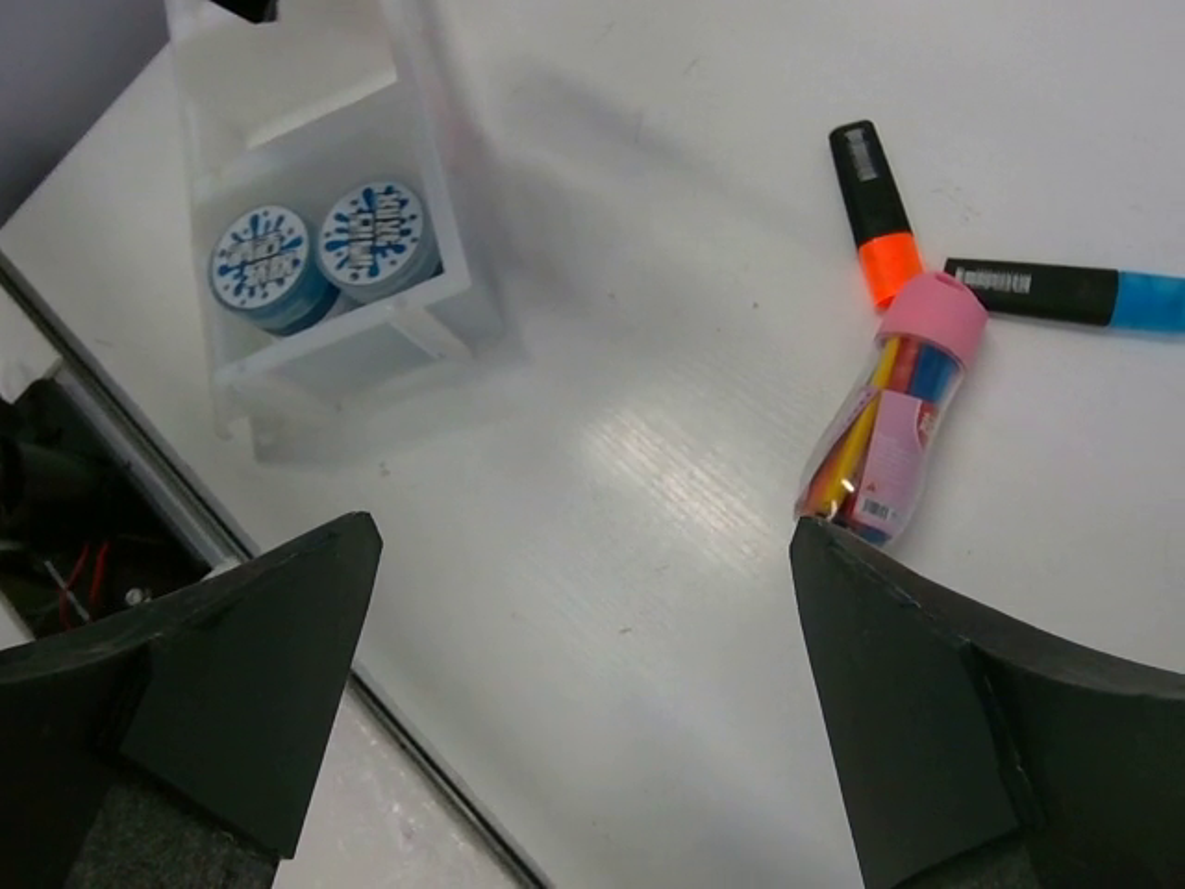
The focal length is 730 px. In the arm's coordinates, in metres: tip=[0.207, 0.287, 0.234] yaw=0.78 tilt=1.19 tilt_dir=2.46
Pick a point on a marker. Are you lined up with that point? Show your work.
Marker: pixel (878, 221)
Spot straight below the gripper: (717, 612)
Error right in the image ≈ 0.090 m
Error up in the image ≈ 0.187 m
Image right, in the arm's axes = (cos(yaw), sin(yaw)) = (cos(0.78), sin(0.78)) = (0.711, 0.703)
Image up, in the arm's axes = (-sin(yaw), cos(yaw)) = (-0.703, 0.711)
Move = error right · image right + error up · image up = 0.090 · (0.711, 0.703) + 0.187 · (-0.703, 0.711) = (-0.067, 0.196) m
New position = tip + move = (0.207, 0.287) + (-0.067, 0.196) = (0.140, 0.483) m
Distance to move = √((-0.067)² + 0.196²) = 0.207 m
Lined up (within 0.02 m)? 0.207 ≥ 0.02, so no
